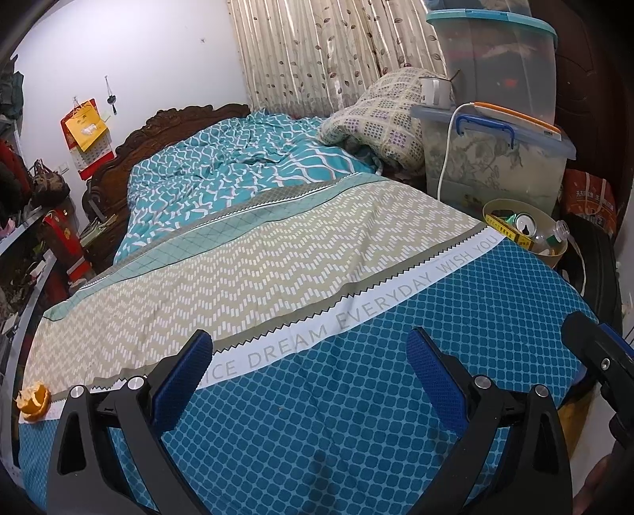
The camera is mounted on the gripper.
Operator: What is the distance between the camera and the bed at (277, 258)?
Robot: About 40.7 cm.
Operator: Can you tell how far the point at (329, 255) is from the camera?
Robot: About 38.1 cm.
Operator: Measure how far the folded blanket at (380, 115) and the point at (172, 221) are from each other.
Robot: About 76.0 cm.
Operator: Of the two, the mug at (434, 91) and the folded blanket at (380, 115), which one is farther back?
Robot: The folded blanket.
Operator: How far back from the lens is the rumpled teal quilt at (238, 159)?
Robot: About 113.8 cm.
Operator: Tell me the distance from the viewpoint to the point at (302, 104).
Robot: About 160.0 cm.
